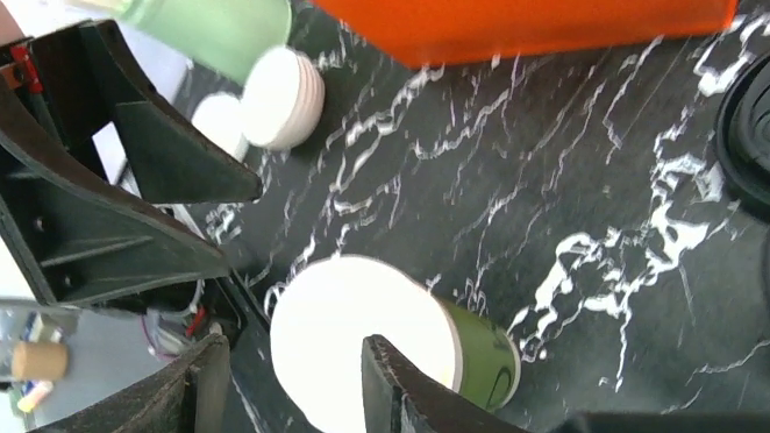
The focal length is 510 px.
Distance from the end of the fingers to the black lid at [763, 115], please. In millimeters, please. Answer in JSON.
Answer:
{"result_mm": 232}
